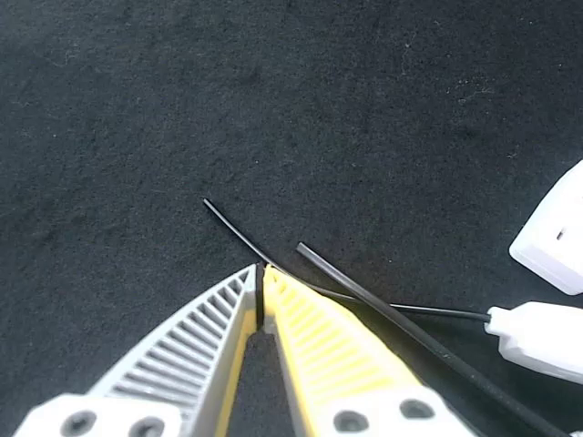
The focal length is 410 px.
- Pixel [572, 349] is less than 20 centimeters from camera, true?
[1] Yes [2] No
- [1] Yes
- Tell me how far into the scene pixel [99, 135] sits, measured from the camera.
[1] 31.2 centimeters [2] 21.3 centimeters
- [2] 21.3 centimeters
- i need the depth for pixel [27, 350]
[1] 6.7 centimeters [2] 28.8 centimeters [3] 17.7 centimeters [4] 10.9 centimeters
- [3] 17.7 centimeters
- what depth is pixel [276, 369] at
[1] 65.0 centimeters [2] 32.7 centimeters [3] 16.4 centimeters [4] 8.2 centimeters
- [3] 16.4 centimeters
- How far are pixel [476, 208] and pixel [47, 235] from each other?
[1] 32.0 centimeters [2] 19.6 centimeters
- [2] 19.6 centimeters
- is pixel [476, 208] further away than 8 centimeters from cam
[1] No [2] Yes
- [2] Yes
